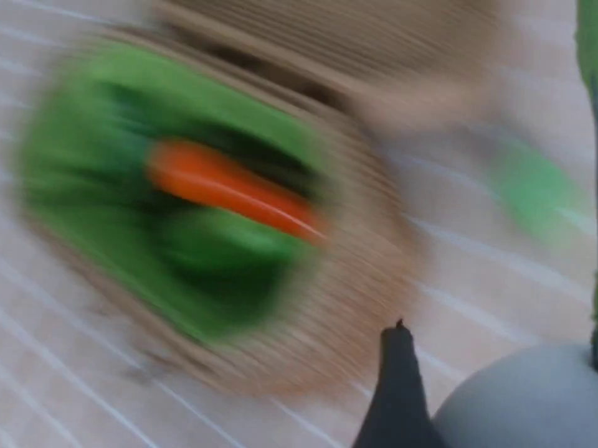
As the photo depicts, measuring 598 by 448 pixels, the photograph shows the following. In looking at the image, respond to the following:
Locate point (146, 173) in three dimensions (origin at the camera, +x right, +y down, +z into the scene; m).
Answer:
(-0.117, -0.039, 0.438)

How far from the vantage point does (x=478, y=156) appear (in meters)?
0.430

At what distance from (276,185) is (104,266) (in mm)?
132

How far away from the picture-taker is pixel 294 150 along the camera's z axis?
0.401 m

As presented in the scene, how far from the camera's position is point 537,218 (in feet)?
1.295

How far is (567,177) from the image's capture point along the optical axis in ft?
1.302

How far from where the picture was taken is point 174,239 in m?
0.439

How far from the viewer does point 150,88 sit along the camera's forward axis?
412 mm

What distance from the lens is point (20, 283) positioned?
58.5cm

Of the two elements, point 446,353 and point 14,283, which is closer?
point 446,353

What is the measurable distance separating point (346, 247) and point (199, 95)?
0.157 metres

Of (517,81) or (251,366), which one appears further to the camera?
(517,81)

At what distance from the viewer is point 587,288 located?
1.197 feet

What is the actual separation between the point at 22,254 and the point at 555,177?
51.6 cm

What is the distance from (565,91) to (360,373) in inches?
10.14

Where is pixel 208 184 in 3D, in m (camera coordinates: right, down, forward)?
(-0.066, -0.029, 0.415)

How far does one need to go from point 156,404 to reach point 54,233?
164mm

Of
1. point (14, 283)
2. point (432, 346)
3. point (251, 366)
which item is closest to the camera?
point (251, 366)

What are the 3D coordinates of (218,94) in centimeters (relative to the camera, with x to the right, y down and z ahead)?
(-5.6, -9.0, 39.5)

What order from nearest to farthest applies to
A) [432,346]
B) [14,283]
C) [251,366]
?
[251,366] → [432,346] → [14,283]

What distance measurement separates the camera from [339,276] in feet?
1.120

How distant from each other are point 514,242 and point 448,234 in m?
0.047

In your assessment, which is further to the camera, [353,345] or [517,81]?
[517,81]
